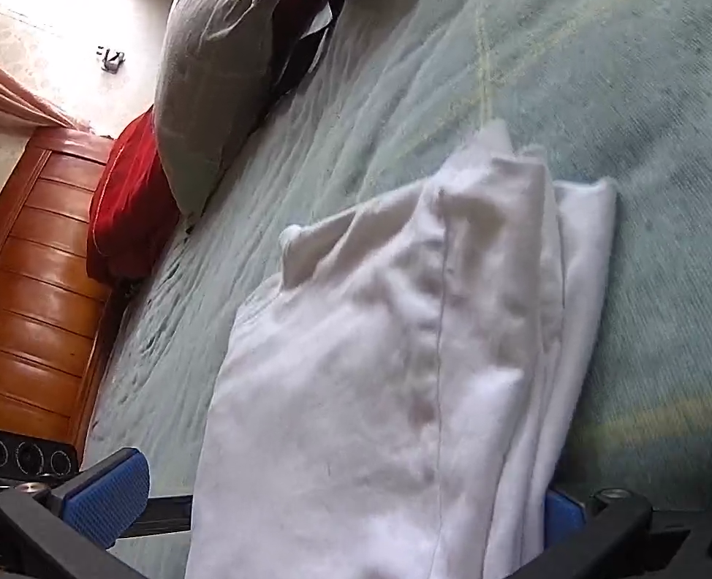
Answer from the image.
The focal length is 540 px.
point x=381, y=463 depth estimate = 160 millimeters.
depth of point x=202, y=360 = 464 millimeters.
d(point x=615, y=290, point x=32, y=128) = 2051 millimeters.
dist point x=150, y=46 to point x=142, y=104 = 386 millimeters.
lens-to-point x=32, y=128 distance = 1664 millimeters.
point x=615, y=290 distance to camera = 131 millimeters.
